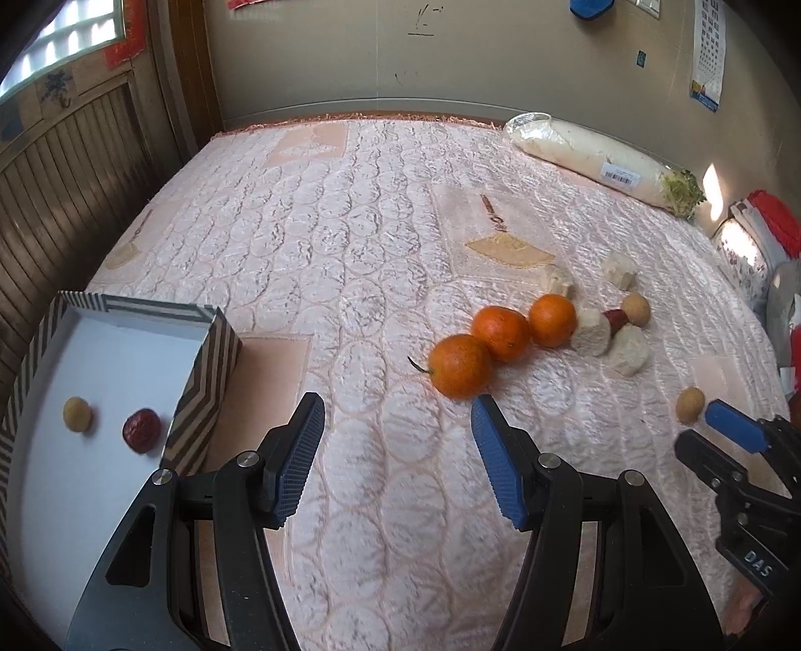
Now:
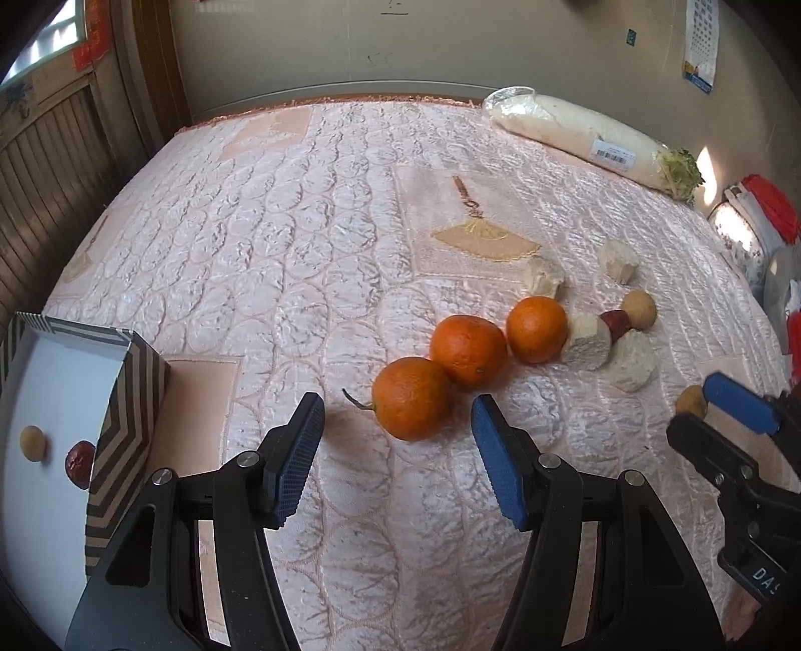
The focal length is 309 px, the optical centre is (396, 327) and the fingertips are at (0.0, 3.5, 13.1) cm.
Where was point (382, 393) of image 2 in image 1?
[439, 358]
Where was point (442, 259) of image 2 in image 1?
[475, 264]
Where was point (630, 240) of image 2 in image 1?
[631, 253]
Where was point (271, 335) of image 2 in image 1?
[337, 318]
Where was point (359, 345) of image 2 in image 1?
[412, 329]
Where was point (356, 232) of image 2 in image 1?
[403, 239]
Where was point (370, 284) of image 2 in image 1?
[418, 282]
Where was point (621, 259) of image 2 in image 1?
[621, 268]
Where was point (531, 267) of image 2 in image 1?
[546, 273]
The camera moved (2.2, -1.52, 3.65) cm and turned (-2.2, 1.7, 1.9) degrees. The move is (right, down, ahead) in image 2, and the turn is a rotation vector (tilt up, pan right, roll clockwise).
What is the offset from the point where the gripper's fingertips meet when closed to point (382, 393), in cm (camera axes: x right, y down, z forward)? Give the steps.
Same point in image 1: (439, 358)
Lens distortion: small
Corrected for the turn = (439, 358) rotated by (2.2, -1.7, -1.9) degrees = (430, 345)
Parallax in x = 430 - 382 = 48 px
Pixels from centre = 430 - 396 = 34 px
Depth = (focal length * move right - pixels from centre * move ahead) / parallax = (309 * 2.2 - 34 * 3.65) / 48 = (679.8 - 124.1) / 48 = 555.7 / 48 = 11.6 cm
Right of the camera = (x - centre x) * depth / focal length = (382 - 396) * 11.6 / 309 = -0.5 cm
Down from the camera = (y - centre y) * depth / focal length = (393 - 327) * 11.6 / 309 = 2.5 cm
Offset = (right, down, depth) - fingertips = (-0.5, 2.5, 11.6) - (0.0, 3.5, 13.1) = (-0.5, -1.0, -1.5) cm
Between the fingers? maybe
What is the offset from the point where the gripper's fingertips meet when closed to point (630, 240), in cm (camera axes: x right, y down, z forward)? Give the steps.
Same point in image 1: (631, 253)
Lens distortion: too large to triangulate
Depth: about 21.4 cm
Right of the camera: about 21.3 cm
Down from the camera: about -8.0 cm
Offset = (right, down, depth) - fingertips = (21.3, -8.0, 21.4) - (0.0, 3.5, 13.1) = (21.3, -11.5, 8.3) cm
Between the fingers? no
